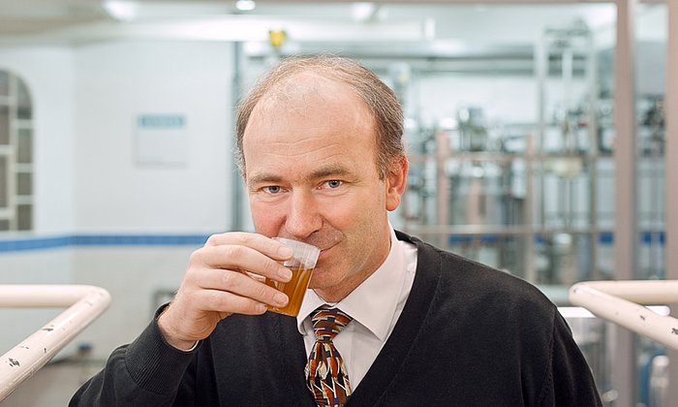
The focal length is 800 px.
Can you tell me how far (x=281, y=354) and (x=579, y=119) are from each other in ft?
13.8

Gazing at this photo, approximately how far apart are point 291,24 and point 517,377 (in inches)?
159

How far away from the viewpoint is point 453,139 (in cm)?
520

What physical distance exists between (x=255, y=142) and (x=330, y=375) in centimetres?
40

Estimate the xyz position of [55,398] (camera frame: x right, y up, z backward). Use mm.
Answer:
(-1729, -1191, -4891)

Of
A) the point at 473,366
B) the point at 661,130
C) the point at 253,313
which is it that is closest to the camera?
the point at 253,313

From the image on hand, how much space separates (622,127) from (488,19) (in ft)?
9.63

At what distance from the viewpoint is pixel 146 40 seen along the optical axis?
5.38 m

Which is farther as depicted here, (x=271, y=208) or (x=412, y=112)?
(x=412, y=112)

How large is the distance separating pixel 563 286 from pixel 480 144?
104cm

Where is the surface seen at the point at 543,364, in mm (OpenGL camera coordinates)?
(348, -274, -1359)

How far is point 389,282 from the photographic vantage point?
4.61 ft

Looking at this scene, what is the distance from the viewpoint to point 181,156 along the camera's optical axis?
5.73m

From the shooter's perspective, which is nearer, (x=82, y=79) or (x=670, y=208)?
(x=670, y=208)

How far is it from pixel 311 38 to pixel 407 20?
68cm

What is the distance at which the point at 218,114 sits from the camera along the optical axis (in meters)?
5.73

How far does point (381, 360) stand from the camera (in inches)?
51.7

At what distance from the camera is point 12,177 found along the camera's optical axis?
5652 millimetres

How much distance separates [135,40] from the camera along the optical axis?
5.41 metres

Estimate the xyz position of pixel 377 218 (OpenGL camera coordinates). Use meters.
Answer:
(0.06, -0.02, -1.30)

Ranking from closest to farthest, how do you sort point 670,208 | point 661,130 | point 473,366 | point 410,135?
point 473,366 < point 670,208 < point 661,130 < point 410,135

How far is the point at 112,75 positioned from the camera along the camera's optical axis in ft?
18.6

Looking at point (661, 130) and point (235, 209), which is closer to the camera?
point (661, 130)
